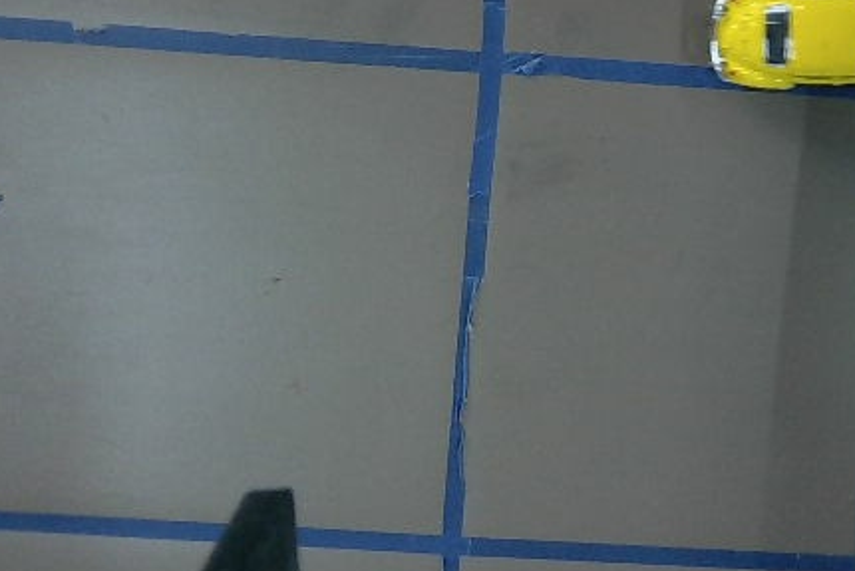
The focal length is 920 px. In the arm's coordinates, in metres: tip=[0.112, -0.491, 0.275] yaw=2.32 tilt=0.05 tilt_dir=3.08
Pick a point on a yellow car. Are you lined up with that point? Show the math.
Yellow car: pixel (780, 36)
Going straight down, the gripper lands at: (509, 246)
Offset right in the picture ≈ 0.116 m
Offset up in the picture ≈ 0.094 m
Picture right, in the arm's axes = (cos(yaw), sin(yaw)) = (cos(2.32), sin(2.32)) = (-0.681, 0.732)
Picture up, in the arm's axes = (-sin(yaw), cos(yaw)) = (-0.732, -0.681)
Move = offset right * picture right + offset up * picture up = 0.116 * (-0.681, 0.732) + 0.094 * (-0.732, -0.681) = (-0.148, 0.021) m
Target = tip + move = (0.112, -0.491) + (-0.148, 0.021) = (-0.036, -0.470) m
Distance to move = sqrt((-0.148)^2 + 0.021^2) = 0.149 m
Lined up (within 0.02 m)? 0.149 >= 0.02, so no
